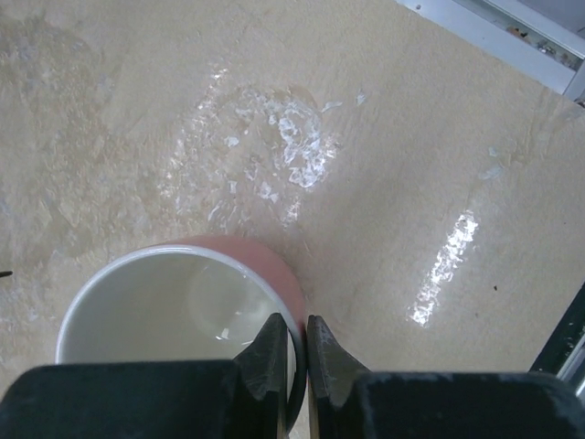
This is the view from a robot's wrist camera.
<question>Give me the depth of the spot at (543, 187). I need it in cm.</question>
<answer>22.0 centimetres</answer>
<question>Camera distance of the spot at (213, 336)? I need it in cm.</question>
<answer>19.1 centimetres</answer>
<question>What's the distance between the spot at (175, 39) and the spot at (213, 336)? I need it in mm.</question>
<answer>168 millimetres</answer>
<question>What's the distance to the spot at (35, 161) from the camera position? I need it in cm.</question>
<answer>24.1 centimetres</answer>
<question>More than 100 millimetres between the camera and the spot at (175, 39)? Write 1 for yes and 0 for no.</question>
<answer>1</answer>
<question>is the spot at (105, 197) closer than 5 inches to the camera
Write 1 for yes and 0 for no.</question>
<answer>0</answer>
